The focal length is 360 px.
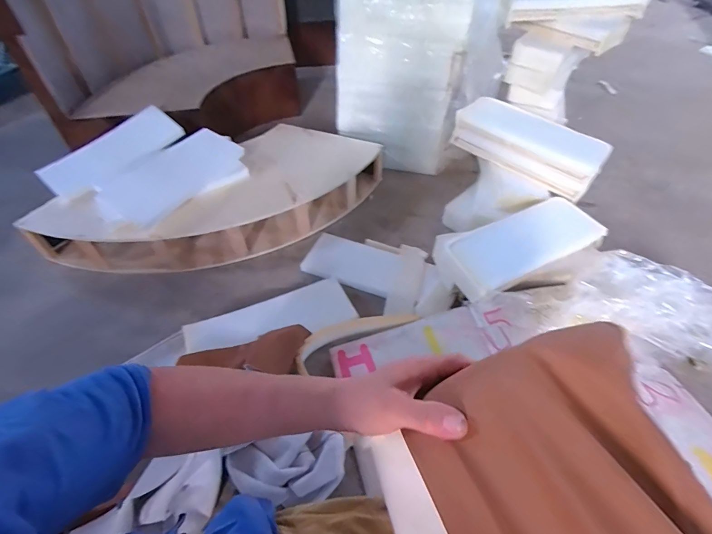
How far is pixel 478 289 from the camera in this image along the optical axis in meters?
0.913

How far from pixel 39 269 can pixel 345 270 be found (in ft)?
3.205

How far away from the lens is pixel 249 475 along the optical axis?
0.711 meters

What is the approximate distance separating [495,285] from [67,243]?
1.274m

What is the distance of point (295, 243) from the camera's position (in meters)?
1.196

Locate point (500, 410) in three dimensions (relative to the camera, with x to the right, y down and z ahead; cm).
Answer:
(10.1, 10.1, 25.2)

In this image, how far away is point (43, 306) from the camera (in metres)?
1.158

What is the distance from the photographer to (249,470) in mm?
714

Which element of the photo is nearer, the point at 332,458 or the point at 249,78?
the point at 332,458

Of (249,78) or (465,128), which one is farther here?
(249,78)

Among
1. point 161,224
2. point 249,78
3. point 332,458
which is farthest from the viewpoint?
point 249,78

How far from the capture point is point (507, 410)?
0.250 m

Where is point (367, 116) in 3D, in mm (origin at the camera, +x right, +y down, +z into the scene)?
(41, -554, 1328)

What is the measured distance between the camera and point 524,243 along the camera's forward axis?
36.87 inches

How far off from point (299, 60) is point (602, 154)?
2109 millimetres

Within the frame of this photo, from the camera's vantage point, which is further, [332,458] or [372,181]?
[372,181]

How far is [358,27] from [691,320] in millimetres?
1212

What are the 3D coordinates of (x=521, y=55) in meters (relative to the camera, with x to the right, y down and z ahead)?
(0.560, -0.713, 1.218)

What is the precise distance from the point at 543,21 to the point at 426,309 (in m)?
1.032

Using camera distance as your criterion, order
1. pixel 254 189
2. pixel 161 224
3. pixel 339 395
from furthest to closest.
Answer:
pixel 254 189, pixel 161 224, pixel 339 395

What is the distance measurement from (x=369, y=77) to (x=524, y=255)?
0.777m

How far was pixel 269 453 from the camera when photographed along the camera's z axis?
719mm

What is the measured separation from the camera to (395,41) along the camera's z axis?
1131mm
